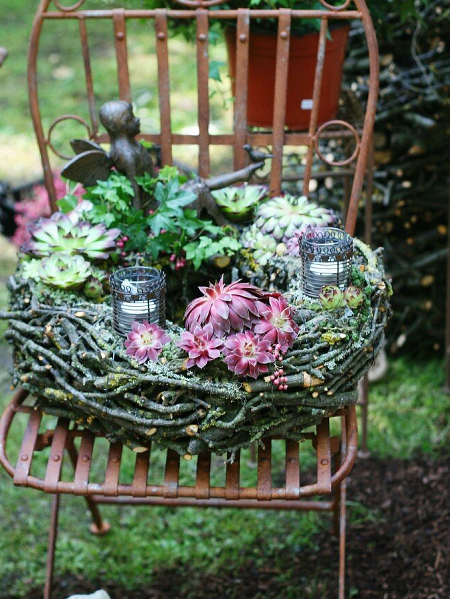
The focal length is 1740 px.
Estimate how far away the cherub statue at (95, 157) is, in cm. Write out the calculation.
Opposite edges: (122, 100), (85, 187)
Real span ~ 11.3 cm
Span in the image = sqrt((122 - 85)**2 + (187 - 100)**2) = 95 px
Depth = focal length * real span / span in the image = 1740 * 11.3 / 95 = 207.0 cm
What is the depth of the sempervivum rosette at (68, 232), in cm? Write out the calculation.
Opposite edges: (32, 233), (118, 236)
Real span ~ 10.2 cm
Span in the image = sqrt((118 - 32)**2 + (236 - 233)**2) = 86 px
Depth = focal length * real span / span in the image = 1740 * 10.2 / 86 = 206.4 cm
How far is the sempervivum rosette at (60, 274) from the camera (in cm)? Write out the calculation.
Opposite edges: (21, 271), (91, 272)
Real span ~ 8.1 cm
Span in the image = sqrt((91 - 21)**2 + (272 - 271)**2) = 70 px
Depth = focal length * real span / span in the image = 1740 * 8.1 / 70 = 201.3 cm
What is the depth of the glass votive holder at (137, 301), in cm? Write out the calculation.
Opposite edges: (125, 268), (125, 337)
Real span ~ 7.6 cm
Span in the image = 337 - 268 = 69 px
Depth = focal length * real span / span in the image = 1740 * 7.6 / 69 = 191.7 cm
